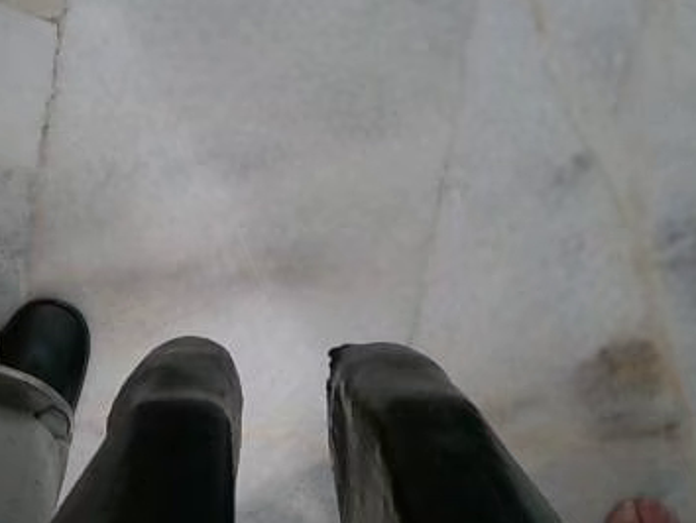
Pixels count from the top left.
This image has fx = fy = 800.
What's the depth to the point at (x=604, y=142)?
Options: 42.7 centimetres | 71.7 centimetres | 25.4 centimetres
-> 71.7 centimetres
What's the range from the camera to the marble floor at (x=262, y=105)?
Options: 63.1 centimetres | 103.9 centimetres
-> 63.1 centimetres
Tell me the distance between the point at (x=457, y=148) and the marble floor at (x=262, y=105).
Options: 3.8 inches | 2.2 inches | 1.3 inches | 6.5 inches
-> 6.5 inches
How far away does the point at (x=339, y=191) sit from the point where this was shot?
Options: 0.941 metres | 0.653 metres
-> 0.653 metres
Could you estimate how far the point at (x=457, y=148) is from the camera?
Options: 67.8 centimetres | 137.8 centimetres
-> 67.8 centimetres
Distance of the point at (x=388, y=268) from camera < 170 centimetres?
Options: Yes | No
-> Yes
